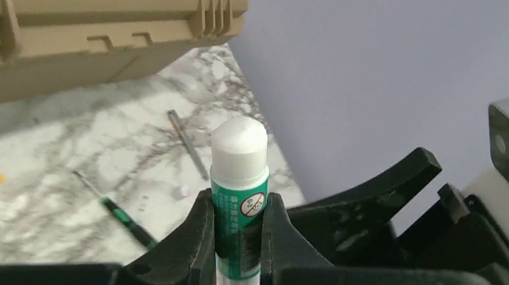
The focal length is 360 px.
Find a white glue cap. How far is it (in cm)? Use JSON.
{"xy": [240, 141], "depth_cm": 10.8}
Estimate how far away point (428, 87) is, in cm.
66.2
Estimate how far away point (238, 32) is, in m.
0.491
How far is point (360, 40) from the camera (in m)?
0.692
